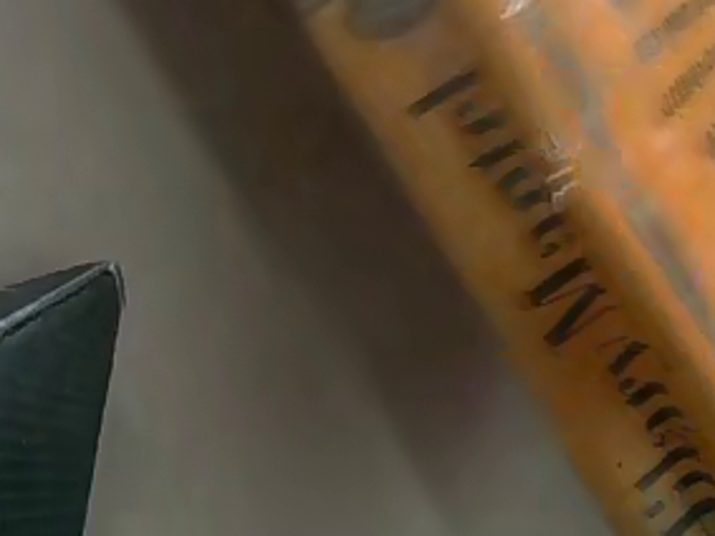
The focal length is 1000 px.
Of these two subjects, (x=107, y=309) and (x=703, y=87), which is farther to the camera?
(x=703, y=87)

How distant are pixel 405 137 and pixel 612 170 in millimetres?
22

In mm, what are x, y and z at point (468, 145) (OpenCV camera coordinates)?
(12, -13, 104)

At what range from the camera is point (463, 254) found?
0.361ft

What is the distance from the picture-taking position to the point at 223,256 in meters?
0.117

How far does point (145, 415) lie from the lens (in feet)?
0.340

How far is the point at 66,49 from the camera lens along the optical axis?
0.370 ft

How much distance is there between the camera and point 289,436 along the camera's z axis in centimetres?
11.5

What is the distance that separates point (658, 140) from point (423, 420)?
4.6 centimetres

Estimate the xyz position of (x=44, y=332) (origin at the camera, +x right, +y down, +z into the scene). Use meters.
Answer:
(-0.025, 0.005, 0.080)

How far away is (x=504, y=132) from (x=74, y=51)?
0.163ft

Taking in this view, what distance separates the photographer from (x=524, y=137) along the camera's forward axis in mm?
101

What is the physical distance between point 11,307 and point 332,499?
0.050m

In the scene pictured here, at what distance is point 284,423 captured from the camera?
0.115 m

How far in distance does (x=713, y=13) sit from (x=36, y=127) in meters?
0.097

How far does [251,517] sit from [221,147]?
44 mm

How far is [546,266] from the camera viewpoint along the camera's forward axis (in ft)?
0.349

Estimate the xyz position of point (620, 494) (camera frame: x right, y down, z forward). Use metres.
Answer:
(0.030, 0.026, 0.115)

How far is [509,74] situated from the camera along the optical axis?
0.325ft
